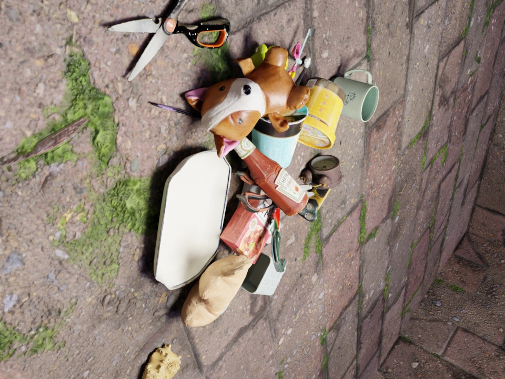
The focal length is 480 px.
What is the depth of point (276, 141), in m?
0.882
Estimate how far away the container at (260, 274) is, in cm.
108.6
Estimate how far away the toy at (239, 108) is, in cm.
80.2
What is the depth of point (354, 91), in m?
1.073
